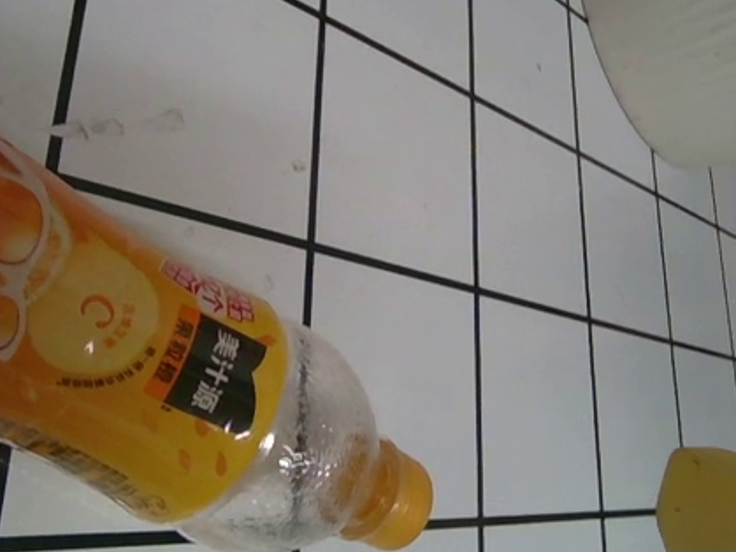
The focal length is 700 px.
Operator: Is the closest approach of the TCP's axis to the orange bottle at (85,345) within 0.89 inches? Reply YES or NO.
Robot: NO
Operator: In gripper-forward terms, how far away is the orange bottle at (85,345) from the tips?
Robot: 4.5 centimeters
